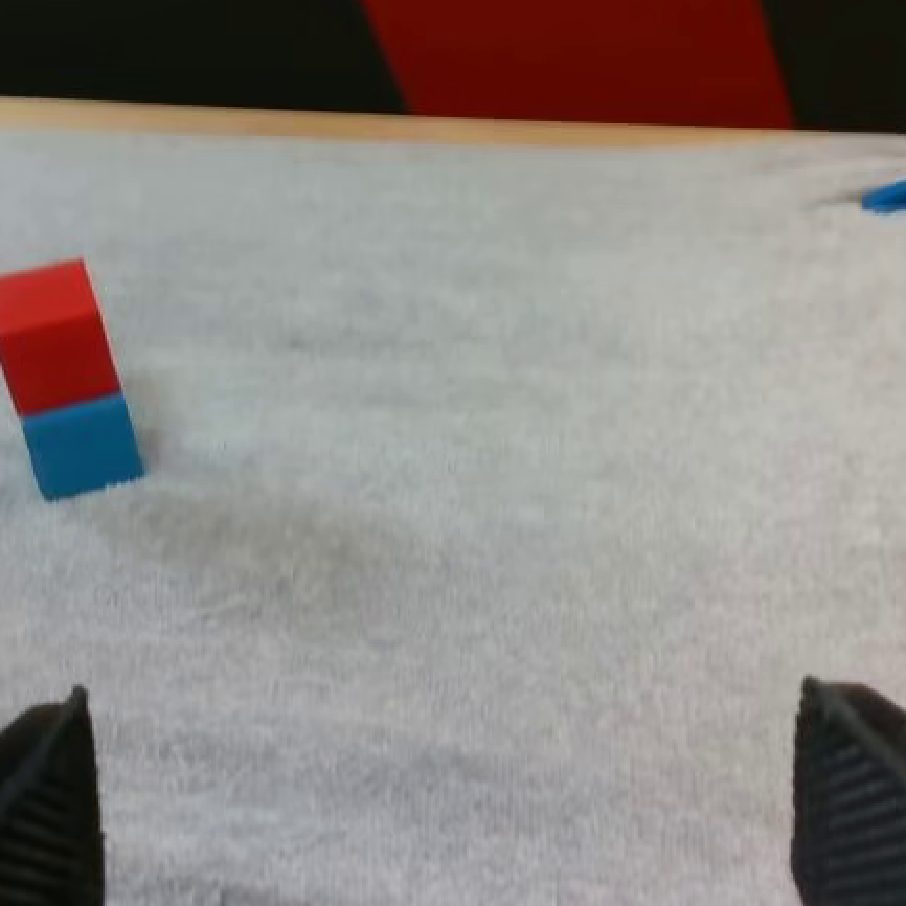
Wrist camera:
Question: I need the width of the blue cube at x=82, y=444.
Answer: I'd estimate 3.9 cm.

